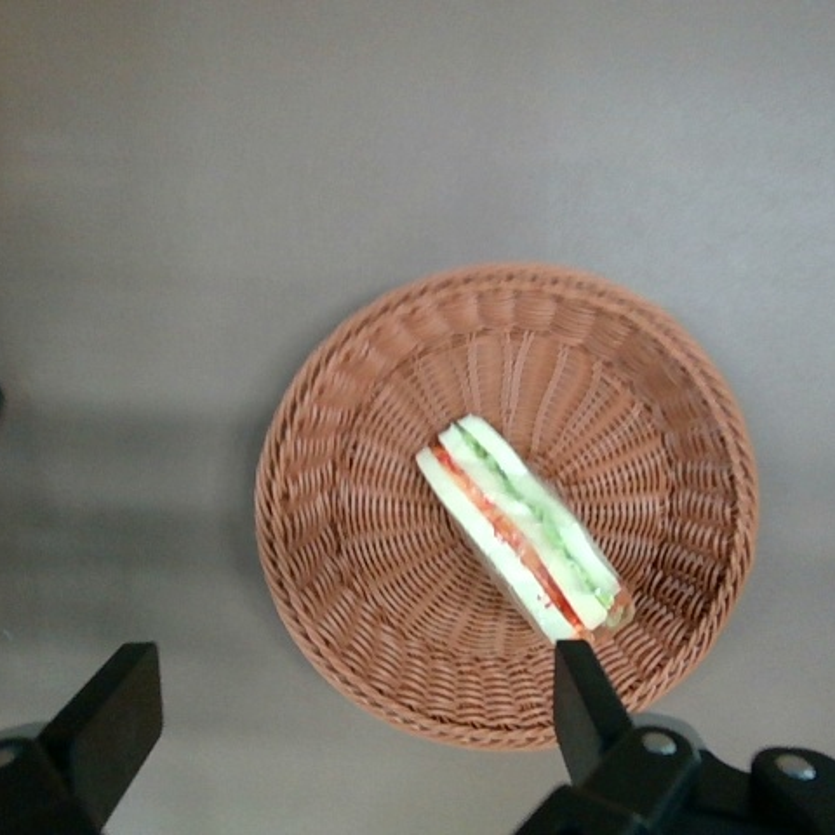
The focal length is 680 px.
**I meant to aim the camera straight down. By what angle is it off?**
about 10 degrees

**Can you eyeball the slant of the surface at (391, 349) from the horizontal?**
about 56 degrees

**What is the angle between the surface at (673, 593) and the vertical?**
about 30 degrees

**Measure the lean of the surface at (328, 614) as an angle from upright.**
about 30 degrees

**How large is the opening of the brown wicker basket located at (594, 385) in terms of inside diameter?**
about 10.8 inches

